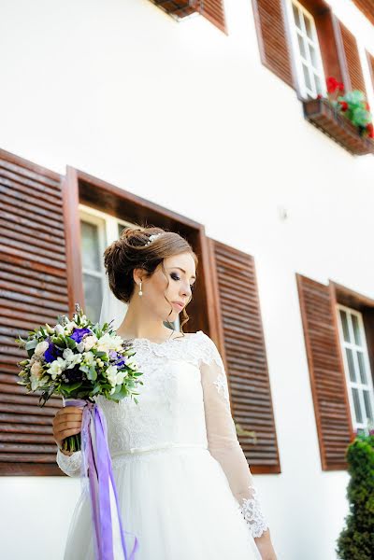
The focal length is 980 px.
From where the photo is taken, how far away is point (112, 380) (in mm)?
2816

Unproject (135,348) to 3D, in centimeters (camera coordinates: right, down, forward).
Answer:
(-17, 23, 323)

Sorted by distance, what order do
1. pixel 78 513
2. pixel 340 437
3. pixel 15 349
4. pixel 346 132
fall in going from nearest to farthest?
1. pixel 78 513
2. pixel 15 349
3. pixel 340 437
4. pixel 346 132

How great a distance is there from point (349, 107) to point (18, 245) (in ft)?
17.2

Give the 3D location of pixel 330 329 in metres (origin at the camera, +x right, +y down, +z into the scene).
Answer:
(1.11, 0.39, 7.55)

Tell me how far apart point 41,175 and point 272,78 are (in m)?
3.53

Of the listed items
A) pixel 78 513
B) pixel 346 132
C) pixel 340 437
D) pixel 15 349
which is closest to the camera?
pixel 78 513

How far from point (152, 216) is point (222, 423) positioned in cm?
263

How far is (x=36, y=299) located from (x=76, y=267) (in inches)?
14.3

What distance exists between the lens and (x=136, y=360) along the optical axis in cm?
314

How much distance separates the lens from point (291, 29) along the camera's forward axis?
849 cm

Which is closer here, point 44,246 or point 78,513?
point 78,513

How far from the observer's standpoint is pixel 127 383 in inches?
113

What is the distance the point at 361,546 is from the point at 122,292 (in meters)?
3.64

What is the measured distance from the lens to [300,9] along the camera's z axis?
30.0 feet

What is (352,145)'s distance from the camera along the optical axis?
29.7 ft

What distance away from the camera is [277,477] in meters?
6.20

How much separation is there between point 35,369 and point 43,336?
120mm

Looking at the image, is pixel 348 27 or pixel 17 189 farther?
pixel 348 27

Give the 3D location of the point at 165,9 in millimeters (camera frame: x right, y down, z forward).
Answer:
(-135, -1733, 6262)

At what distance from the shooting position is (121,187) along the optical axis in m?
5.28

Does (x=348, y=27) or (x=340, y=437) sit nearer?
(x=340, y=437)

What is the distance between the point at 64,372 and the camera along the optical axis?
286cm
